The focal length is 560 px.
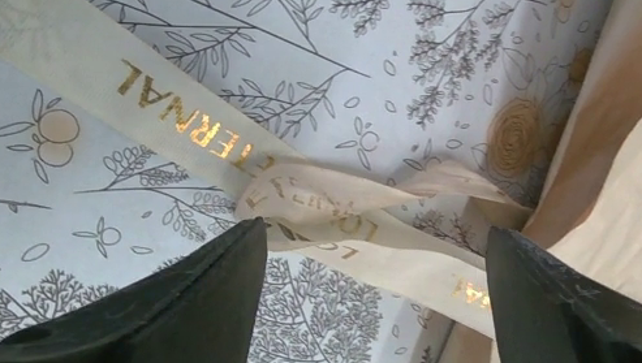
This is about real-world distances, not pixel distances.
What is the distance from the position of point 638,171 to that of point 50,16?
0.712 ft

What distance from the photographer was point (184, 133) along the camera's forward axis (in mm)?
183

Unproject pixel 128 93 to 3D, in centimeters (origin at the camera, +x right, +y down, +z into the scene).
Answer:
(-5.6, -2.6, 17.2)

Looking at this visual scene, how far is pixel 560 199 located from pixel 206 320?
0.185 m

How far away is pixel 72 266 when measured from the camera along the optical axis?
17.7cm

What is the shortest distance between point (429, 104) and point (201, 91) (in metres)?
0.094

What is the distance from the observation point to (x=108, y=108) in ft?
0.559

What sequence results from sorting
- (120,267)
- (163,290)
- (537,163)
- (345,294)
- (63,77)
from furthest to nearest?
(537,163)
(345,294)
(120,267)
(63,77)
(163,290)

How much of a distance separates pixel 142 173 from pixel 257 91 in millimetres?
45

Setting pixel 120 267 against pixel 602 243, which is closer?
pixel 120 267

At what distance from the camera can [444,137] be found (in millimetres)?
237

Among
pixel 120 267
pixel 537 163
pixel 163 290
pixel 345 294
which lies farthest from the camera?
pixel 537 163

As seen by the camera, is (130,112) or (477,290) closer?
(130,112)

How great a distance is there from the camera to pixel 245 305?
13.2 cm

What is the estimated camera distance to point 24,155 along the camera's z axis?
16.3 cm

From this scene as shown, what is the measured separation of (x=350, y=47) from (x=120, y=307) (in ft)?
0.449

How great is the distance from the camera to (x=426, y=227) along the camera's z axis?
24.5 cm

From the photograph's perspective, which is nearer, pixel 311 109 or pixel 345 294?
pixel 311 109

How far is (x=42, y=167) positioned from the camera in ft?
0.545

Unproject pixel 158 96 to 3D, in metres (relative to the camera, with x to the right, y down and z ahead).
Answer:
(-0.049, -0.026, 0.176)

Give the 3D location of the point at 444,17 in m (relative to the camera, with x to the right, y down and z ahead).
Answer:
(0.050, -0.066, 0.220)

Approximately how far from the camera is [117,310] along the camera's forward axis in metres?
0.093

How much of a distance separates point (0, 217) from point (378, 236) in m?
0.125
